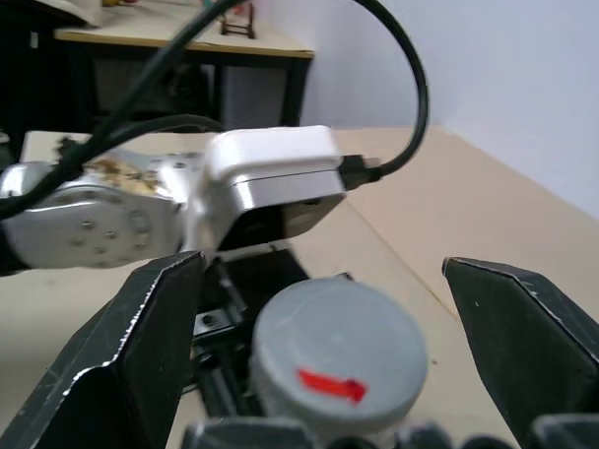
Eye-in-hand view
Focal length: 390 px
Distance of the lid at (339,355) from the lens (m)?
Close to 0.104 metres.

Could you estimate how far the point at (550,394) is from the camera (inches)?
I'd estimate 2.6 inches.

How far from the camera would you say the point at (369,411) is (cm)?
Looks like 9.2 centimetres.

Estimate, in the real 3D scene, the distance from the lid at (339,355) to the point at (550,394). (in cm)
That's roughly 5.0 centimetres.

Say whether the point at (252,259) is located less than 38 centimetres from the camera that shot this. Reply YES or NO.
YES

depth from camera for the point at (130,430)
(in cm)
It's 6.1 centimetres away.

